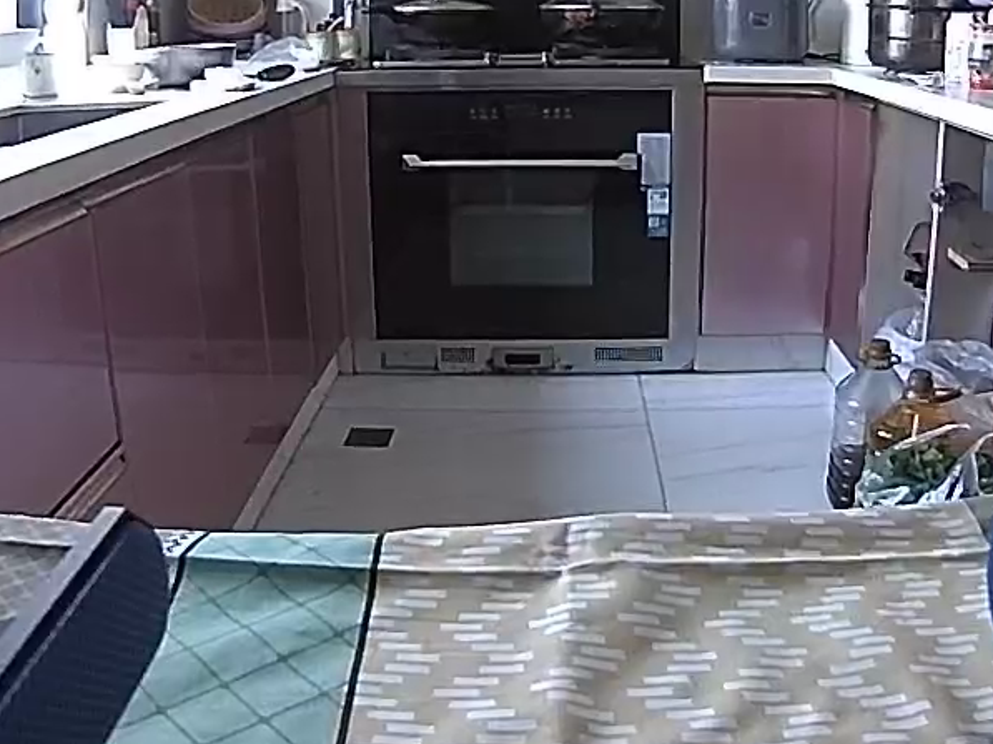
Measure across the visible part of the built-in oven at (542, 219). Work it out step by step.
Physical span ≈ 86.7 cm
Edge pixels: (350, 219), (699, 219)
Span in the image = 699 - 350 = 349 px
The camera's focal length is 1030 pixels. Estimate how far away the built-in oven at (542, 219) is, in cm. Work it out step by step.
Depth = focal length × physical span / span in the image = 1030 × 86.7 / 349 = 255.9 cm
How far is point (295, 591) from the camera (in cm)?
38.7
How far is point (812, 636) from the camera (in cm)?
36.4
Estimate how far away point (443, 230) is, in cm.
252.9
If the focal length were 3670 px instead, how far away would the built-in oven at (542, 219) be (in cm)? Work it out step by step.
Depth = focal length × physical span / span in the image = 3670 × 86.7 / 349 = 911.7 cm
